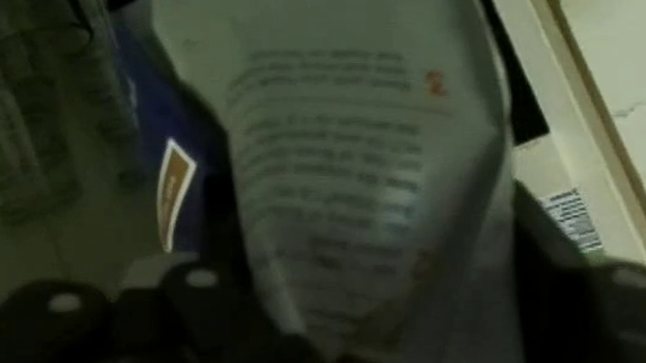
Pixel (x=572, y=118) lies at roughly 13 in from the camera.
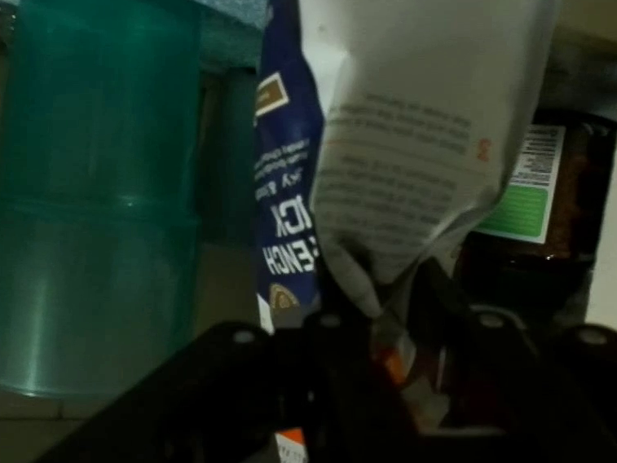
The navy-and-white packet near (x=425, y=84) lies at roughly 5 in from the camera.
